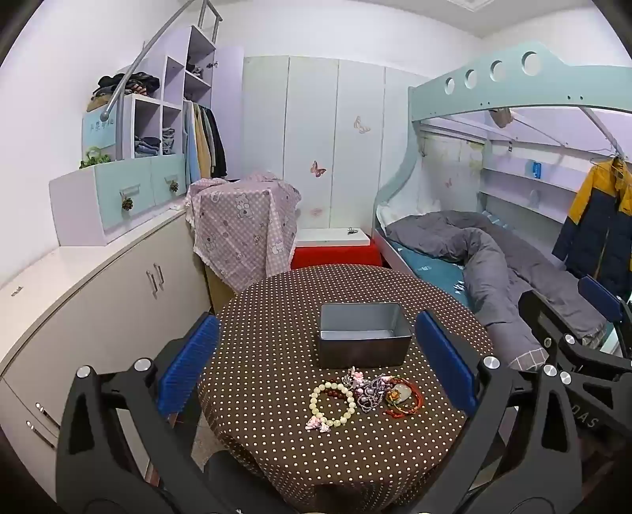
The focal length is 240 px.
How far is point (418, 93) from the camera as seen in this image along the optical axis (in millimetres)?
1533

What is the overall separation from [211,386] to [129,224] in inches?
32.58

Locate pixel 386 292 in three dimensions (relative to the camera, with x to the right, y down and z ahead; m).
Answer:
(0.167, 0.117, 0.565)

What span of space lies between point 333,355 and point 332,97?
73.82 inches

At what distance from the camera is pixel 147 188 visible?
88.1cm

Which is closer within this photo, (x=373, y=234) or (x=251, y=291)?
(x=251, y=291)

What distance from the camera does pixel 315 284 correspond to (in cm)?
59.8

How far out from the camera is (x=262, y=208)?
1217 mm

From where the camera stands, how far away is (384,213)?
1.914 metres

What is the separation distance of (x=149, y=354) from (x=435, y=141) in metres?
2.421

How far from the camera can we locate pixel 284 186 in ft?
5.253

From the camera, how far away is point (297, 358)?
373 mm

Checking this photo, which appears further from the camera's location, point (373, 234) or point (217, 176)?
point (373, 234)

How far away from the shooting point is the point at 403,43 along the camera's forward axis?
1494 millimetres

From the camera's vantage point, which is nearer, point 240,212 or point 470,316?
point 470,316

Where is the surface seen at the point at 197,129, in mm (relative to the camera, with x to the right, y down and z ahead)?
(-732, -701, 1240)

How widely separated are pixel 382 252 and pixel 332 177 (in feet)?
2.337

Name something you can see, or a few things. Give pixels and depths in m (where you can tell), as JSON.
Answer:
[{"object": "pale pendant", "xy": [402, 390], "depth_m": 0.296}, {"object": "low white cabinet", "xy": [99, 285]}, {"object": "cloth-covered stand", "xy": [245, 225], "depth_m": 1.238}, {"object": "cream bead bracelet", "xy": [333, 403]}, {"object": "brown polka-dot cloth", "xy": [277, 455]}, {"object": "red stool", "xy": [336, 255], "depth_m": 1.761}]
